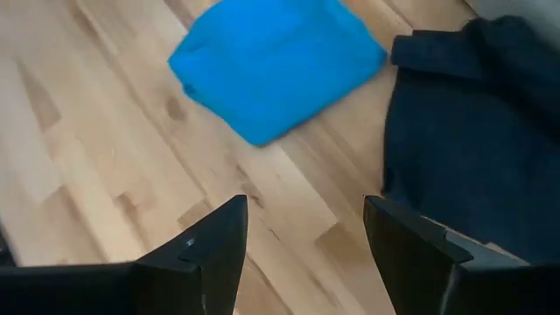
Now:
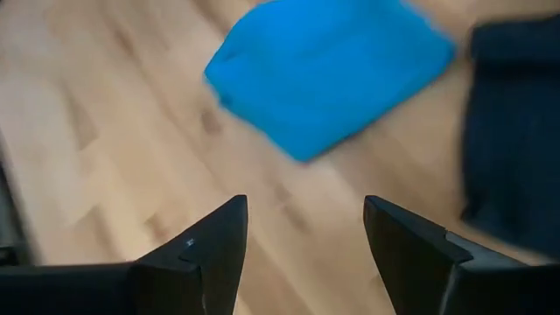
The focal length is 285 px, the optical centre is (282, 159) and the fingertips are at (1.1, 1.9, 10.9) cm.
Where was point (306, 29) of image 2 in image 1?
[261, 28]
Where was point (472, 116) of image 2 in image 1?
[392, 115]
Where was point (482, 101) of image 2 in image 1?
[399, 102]
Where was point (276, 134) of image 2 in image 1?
[234, 121]
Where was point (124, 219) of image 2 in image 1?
[94, 197]
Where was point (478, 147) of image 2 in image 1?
[394, 140]
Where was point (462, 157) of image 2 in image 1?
[384, 147]
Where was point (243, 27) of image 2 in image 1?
[205, 23]
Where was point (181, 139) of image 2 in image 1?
[147, 123]
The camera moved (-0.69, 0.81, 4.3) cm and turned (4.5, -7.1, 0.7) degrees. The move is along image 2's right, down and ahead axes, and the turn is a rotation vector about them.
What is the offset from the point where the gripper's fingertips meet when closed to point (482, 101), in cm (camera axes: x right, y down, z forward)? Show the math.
Match in image 1: (399, 102)
Lens distortion: small
Corrected for the turn = (399, 102) rotated by (-4.5, 7.1, -0.7) degrees = (440, 121)
Shift in x = 440 - 482 = -42 px
Pixels from centre = 440 - 282 = 158 px
Depth = (focal length * move right - pixels from centre * move ahead) / shift = (285 * (-0.69) - 158 * 4.3) / (-42) = (-196.65 - 679.4) / (-42) = -876.05 / (-42) = 20.9 cm
Right of the camera = (x - centre x) * depth / focal length = (482 - 282) * 20.9 / 285 = 14.7 cm
Down from the camera = (y - centre y) * depth / focal length = (101 - 159) * 20.9 / 285 = -4.3 cm
From the fingertips = (right, down, depth) - fingertips = (14.7, -4.3, 20.9) - (1.1, 1.9, 10.9) = (13.6, -6.2, 10.0) cm
If I closed now, would that point be between the fingertips? no
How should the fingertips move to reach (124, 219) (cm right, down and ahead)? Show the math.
Match in image 1: (94, 197)
Lens distortion: small, but the shift is too small to rely on once the turn is undone
Depth ~ 30.1 cm
Right of the camera ~ -16.9 cm
Down from the camera ~ 6.4 cm
From the fingertips = (right, down, depth) - fingertips = (-16.9, 6.4, 30.1) - (1.1, 1.9, 10.9) = (-18.0, 4.5, 19.2) cm
If I closed now, would that point be between the fingertips? no
